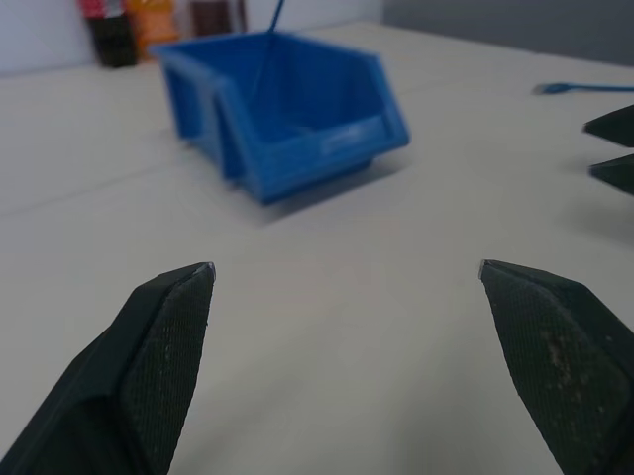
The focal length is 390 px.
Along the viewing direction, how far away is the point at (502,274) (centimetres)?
9.1

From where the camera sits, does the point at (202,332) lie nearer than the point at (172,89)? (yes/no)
Yes.

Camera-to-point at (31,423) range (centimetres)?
5.5

